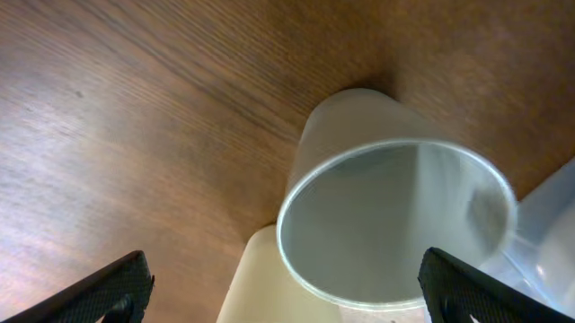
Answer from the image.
Query: Given 6.9 centimetres, is the grey cup at pixel column 395, row 215 nearer the camera than that?
Result: no
Query: How big is the depth gap between pixel column 8, row 135 and pixel column 178, row 62? Round it. Use a full sentence.
Result: The range offset of pixel column 8, row 135 beyond pixel column 178, row 62 is 3 centimetres.
Query: For pixel column 314, row 86 and pixel column 158, row 197, which is farther from the camera? Use a full sentence.
Result: Seen from the camera, of pixel column 314, row 86 and pixel column 158, row 197 the further one is pixel column 158, row 197.
Query: Which one is closer up, pixel column 502, row 85 or pixel column 440, row 223? Use a full sentence.
Result: From the camera's viewpoint, the closer of pixel column 502, row 85 and pixel column 440, row 223 is pixel column 440, row 223.
Query: Could you estimate how far pixel column 399, row 158 is from the camera? Round it. Use a full sentence.
Result: Seen from the camera, pixel column 399, row 158 lies at a depth of 16 centimetres.
